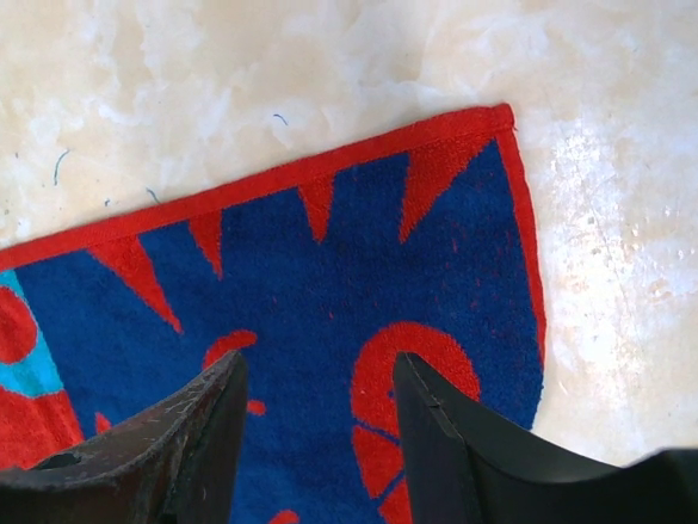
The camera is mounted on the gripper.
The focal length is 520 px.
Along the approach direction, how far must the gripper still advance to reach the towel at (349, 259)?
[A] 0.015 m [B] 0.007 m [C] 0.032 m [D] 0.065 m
[D] 0.065 m
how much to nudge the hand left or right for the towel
Right 0.009 m.
